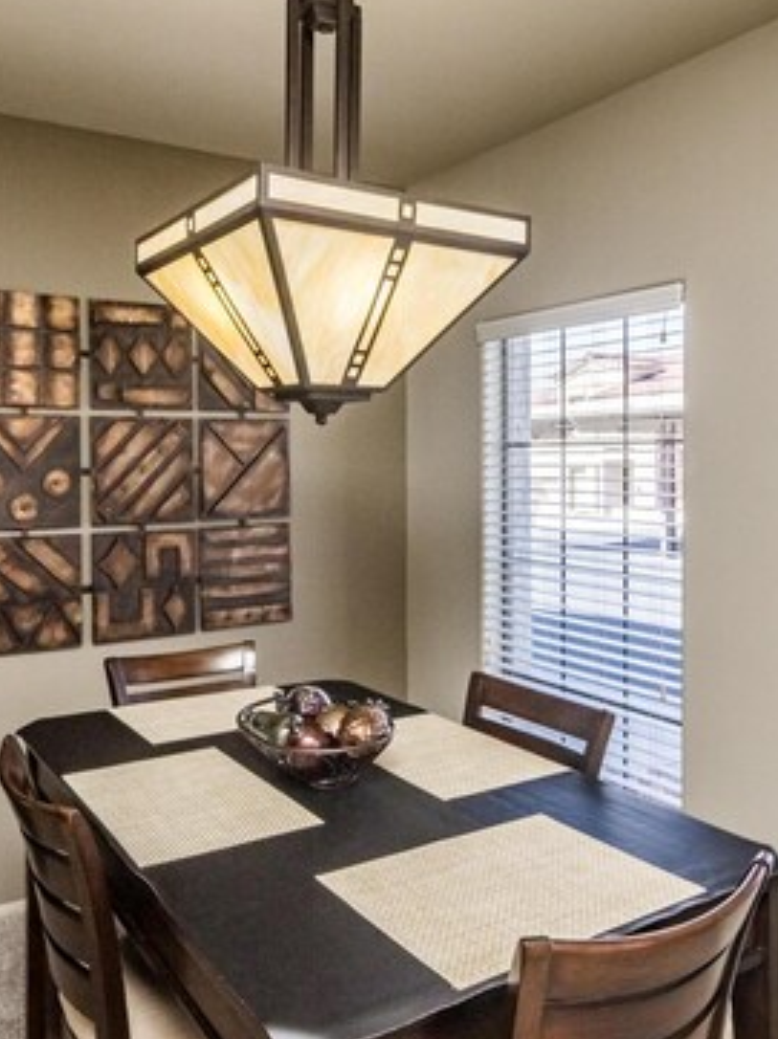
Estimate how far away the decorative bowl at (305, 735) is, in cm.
196.2
